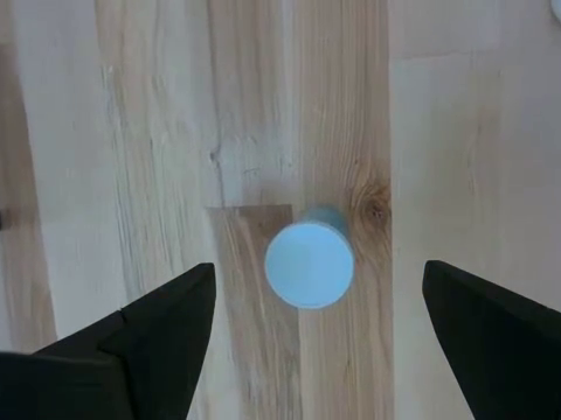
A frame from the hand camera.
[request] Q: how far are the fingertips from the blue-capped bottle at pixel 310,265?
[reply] 0.5 cm
